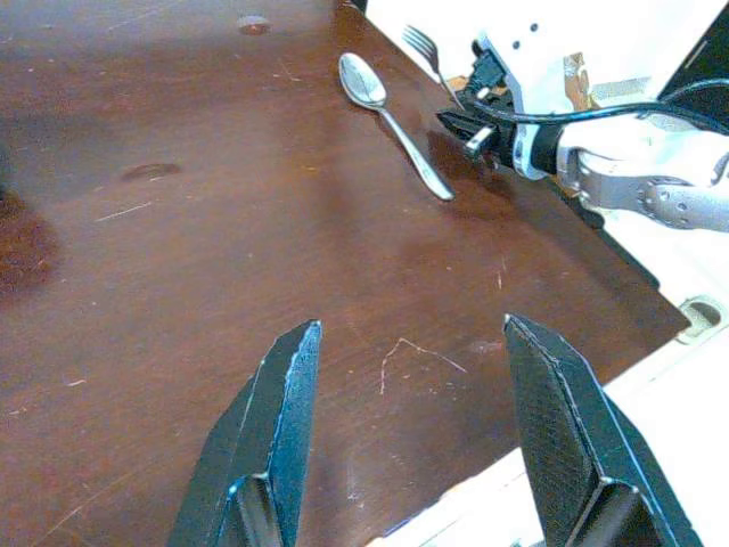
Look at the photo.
**Question:** I need to know: is the surface at (54, 213) nearer the camera than the surface at (78, 491) is? Reply YES or NO.
**Answer:** NO.

**Question:** Taking depth into account, what's the distance between the surface at (54, 213) and the surface at (318, 80), in centimetres? Number only.
**Answer:** 25.8

**Question:** quick q: the surface at (318, 80) farther from cam than the surface at (23, 466)? Reply YES or NO.
**Answer:** YES.

